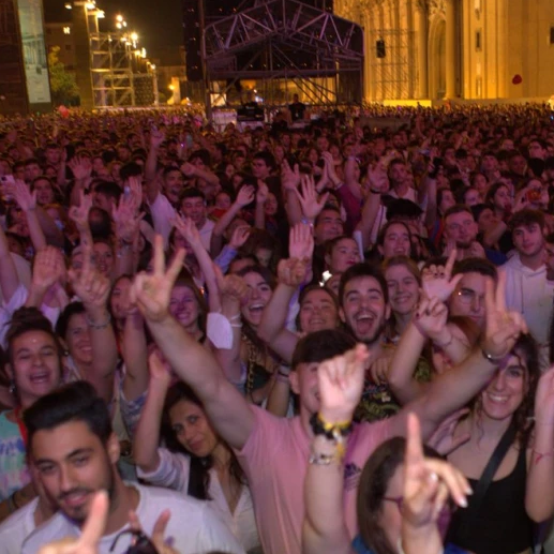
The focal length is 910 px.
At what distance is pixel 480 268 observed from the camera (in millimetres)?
5030

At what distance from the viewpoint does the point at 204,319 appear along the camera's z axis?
5.32m

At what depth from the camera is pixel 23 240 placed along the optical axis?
26.8ft

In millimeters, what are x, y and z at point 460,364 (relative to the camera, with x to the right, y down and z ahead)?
(679, 325, 3336)

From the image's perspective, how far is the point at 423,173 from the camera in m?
12.5

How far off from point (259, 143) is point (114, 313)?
42.8 ft

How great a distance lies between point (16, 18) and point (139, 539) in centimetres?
3370

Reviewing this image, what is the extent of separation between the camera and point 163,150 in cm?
1536

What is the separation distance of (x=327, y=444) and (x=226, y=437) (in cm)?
116

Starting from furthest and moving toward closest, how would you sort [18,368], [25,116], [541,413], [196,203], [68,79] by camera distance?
[68,79]
[25,116]
[196,203]
[18,368]
[541,413]

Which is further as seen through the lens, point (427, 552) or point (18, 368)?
point (18, 368)

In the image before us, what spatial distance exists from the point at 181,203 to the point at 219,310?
3667 mm

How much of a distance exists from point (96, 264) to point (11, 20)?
2956cm

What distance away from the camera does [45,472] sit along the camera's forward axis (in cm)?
302

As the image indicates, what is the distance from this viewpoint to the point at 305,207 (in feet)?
21.8

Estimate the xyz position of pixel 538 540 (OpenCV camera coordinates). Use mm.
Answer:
(1099, 1109, 3735)

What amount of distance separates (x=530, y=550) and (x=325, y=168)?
6583 millimetres

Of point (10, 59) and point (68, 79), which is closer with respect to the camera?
point (10, 59)

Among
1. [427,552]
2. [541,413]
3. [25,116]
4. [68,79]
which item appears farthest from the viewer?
[68,79]

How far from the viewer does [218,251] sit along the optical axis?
8.24 meters

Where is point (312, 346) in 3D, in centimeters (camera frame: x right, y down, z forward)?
(13, 26, 340)

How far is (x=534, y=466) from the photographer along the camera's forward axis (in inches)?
131

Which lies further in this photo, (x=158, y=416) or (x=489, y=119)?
(x=489, y=119)
